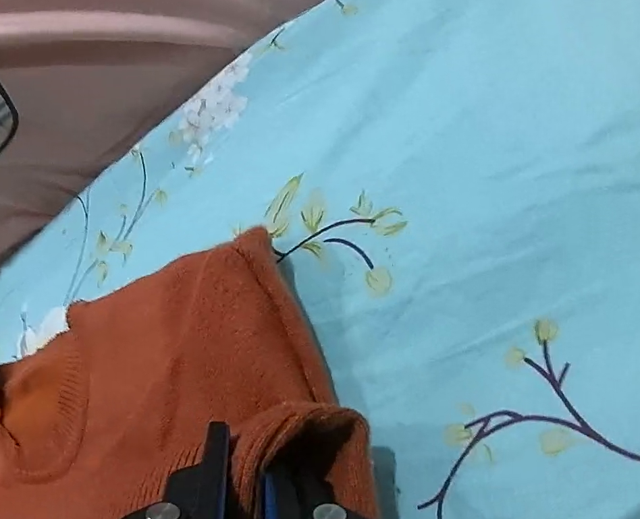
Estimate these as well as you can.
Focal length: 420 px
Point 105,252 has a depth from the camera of 27.6 cm.
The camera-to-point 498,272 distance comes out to 11.9 cm.
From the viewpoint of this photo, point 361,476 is 9.9 cm away.
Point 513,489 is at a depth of 8.8 cm.
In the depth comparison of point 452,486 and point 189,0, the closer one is point 452,486.
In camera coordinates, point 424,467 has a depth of 10.4 cm.
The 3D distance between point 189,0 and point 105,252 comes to 19.7 cm.
